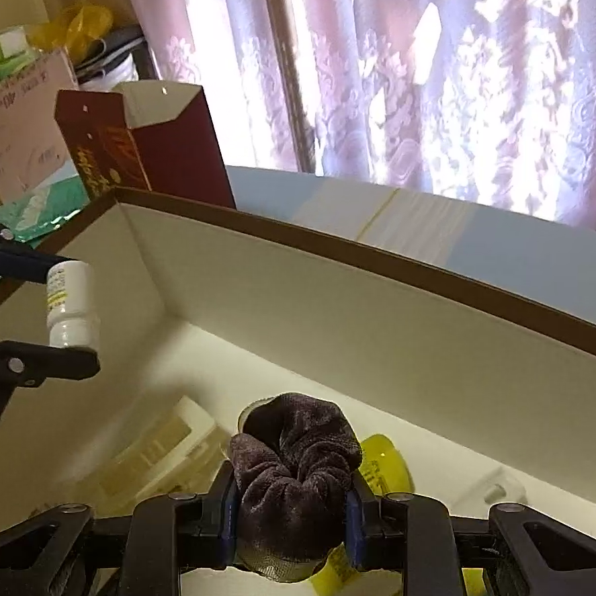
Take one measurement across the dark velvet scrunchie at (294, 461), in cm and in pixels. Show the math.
Real span: about 4.6 cm
Edges: (265, 576), (309, 395)
Span in the image = sqrt((309 - 265)^2 + (576 - 395)^2) = 186 px
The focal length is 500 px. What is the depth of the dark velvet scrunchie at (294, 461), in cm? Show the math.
Depth = focal length * real span / span in the image = 500 * 4.6 / 186 = 12.4 cm
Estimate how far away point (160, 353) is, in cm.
33.6
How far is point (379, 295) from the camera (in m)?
0.218
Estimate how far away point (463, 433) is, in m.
0.247
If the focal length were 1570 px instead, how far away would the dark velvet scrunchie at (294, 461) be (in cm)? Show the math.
Depth = focal length * real span / span in the image = 1570 * 4.6 / 186 = 38.8 cm
